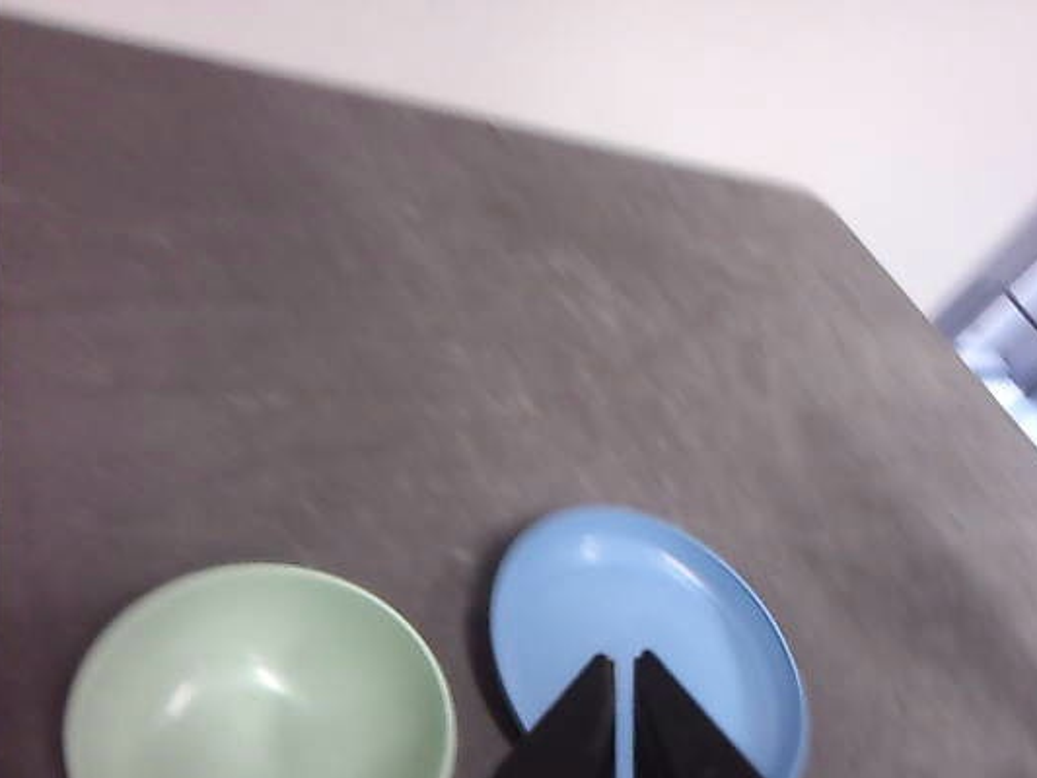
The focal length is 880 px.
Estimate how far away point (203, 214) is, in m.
0.570
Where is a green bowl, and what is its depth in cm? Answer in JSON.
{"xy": [257, 734], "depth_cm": 38.1}
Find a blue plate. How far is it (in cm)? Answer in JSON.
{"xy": [600, 578], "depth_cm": 53.6}
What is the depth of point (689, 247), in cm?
91.6
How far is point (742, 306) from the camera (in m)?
0.889
